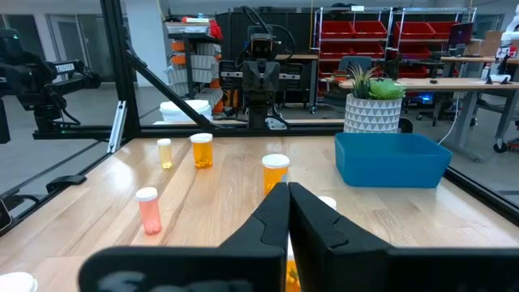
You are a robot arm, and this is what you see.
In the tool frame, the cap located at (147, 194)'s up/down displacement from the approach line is 0.121 metres down.
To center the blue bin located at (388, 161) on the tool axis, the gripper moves 0.208 metres right and 0.124 metres down.
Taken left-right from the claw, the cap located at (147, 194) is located 0.159 metres left.
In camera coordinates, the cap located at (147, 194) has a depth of 0.341 metres.
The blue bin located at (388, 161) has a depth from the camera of 0.450 metres.
